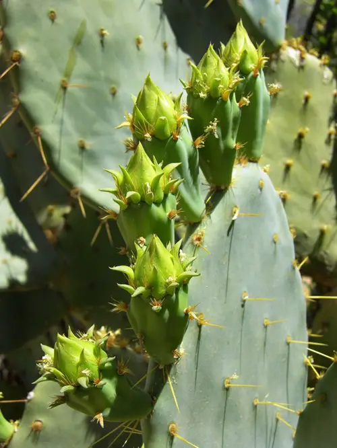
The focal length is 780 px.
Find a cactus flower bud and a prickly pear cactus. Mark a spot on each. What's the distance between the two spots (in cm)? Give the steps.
Cactus flower bud: at (159, 298), depth ≈ 37.2 cm
Prickly pear cactus: at (92, 379), depth ≈ 36.4 cm
Difference in the image plane ≈ 4.9 cm
Depth difference = 37.2 - 36.4 = 0.8 cm
Straight-line distance = √(difference in the image plane² + depth difference²) = √(4.9² + 0.8²) = 5.0 cm
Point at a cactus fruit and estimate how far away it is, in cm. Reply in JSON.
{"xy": [168, 143], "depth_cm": 41.0}
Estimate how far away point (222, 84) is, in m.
0.422
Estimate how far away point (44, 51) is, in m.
0.516
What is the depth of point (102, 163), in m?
0.543
